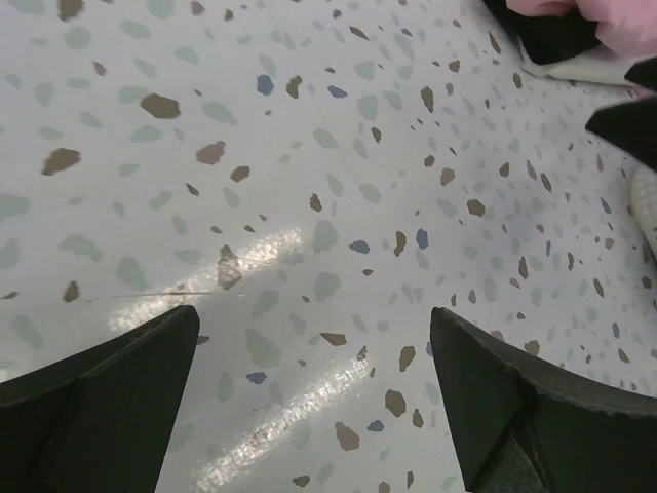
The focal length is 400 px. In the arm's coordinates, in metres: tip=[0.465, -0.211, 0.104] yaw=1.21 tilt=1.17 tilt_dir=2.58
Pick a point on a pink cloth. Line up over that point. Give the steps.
Pink cloth: pixel (626, 21)
Going straight down, the gripper lands at: (250, 333)
Offset right in the image: about 0.320 m
Offset up in the image: about 0.295 m
Image right, in the arm's axes = (cos(yaw), sin(yaw)) = (cos(1.21), sin(1.21)) = (0.353, 0.936)
Image up, in the arm's axes = (-sin(yaw), cos(yaw)) = (-0.936, 0.353)
Move = offset right * image right + offset up * image up = 0.320 * (0.353, 0.936) + 0.295 * (-0.936, 0.353) = (-0.163, 0.404) m
Goal = tip + move = (0.465, -0.211) + (-0.163, 0.404) = (0.302, 0.193) m
Distance to move = sqrt((-0.163)^2 + 0.404^2) = 0.436 m
Lined up before moving (within 0.02 m)? 0.436 >= 0.02, so no
